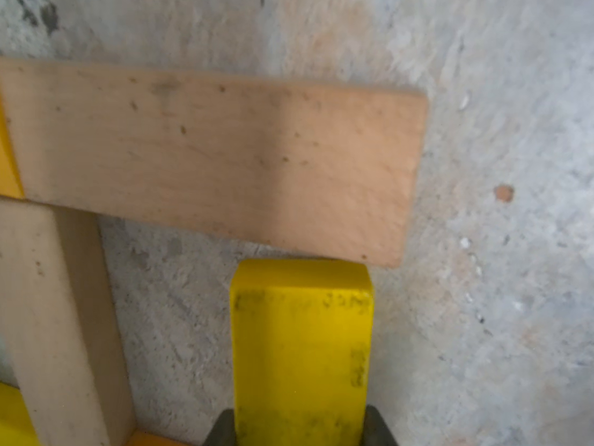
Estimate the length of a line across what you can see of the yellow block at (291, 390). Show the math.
Actual size: about 2.8 cm
Edge pixels: (234, 390), (366, 390)
Size in the image = 366 - 234 = 132 px
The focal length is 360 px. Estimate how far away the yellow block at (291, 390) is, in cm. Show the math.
Distance from the camera = focal length * actual size / size in the image = 360 * 2.8 / 132 = 7.6 cm
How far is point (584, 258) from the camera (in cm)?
7.2
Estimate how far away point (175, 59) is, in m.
0.08
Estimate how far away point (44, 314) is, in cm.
10.1
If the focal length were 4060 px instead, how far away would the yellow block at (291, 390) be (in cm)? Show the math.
Distance from the camera = focal length * actual size / size in the image = 4060 * 2.8 / 132 = 86.1 cm
